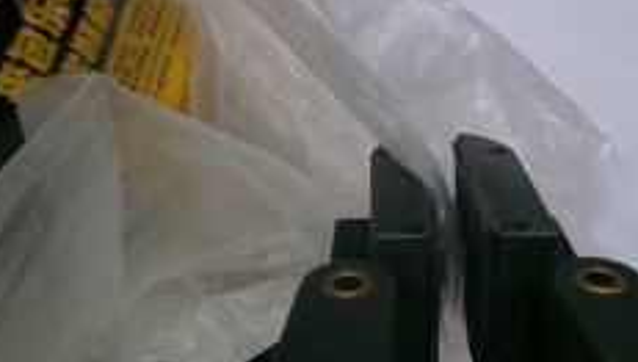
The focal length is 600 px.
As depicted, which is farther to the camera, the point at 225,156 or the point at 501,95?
the point at 501,95

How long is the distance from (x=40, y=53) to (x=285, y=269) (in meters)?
0.080

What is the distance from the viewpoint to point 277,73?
0.181 metres

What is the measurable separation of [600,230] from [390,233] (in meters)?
0.121

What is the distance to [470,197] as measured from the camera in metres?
0.086

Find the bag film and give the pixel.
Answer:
(219, 227)

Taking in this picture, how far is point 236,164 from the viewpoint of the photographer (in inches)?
6.03

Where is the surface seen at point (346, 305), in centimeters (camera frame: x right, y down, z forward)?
(0.3, 1.3, 6.6)

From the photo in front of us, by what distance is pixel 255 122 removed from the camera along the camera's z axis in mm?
178

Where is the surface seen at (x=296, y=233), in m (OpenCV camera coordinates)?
(-0.005, 0.014, 0.165)

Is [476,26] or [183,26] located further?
[476,26]

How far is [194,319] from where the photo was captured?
153 mm

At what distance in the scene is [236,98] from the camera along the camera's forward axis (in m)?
0.178

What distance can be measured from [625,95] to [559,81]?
0.022m

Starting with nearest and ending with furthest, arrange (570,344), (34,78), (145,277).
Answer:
1. (570,344)
2. (34,78)
3. (145,277)

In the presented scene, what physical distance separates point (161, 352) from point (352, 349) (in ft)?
0.318

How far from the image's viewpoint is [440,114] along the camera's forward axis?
0.191 meters

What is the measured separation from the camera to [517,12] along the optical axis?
0.212m
